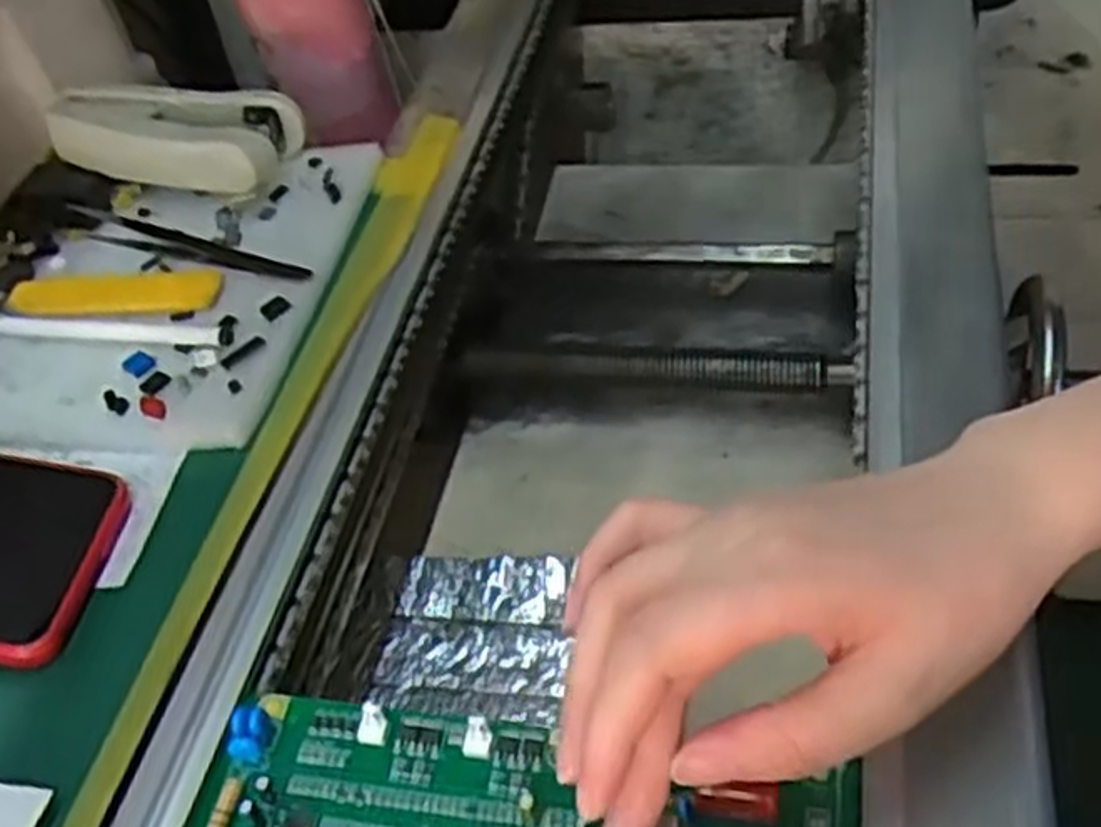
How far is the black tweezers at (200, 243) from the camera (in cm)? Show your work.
Edge pixels: (66, 208), (307, 279)
Real size across the view ≈ 10.9 cm
Apparent size = sqrt((307 - 66)^2 + (279 - 208)^2) = 251 px
Focal length ≈ 1130 px
Depth = focal length * real size / apparent size = 1130 * 10.9 / 251 = 49.1 cm
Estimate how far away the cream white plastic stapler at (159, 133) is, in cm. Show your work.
Edge pixels: (48, 131), (304, 143)
Real size across the view ≈ 12.0 cm
Apparent size = sqrt((304 - 48)^2 + (143 - 131)^2) = 256 px
Depth = focal length * real size / apparent size = 1130 * 12.0 / 256 = 53.0 cm
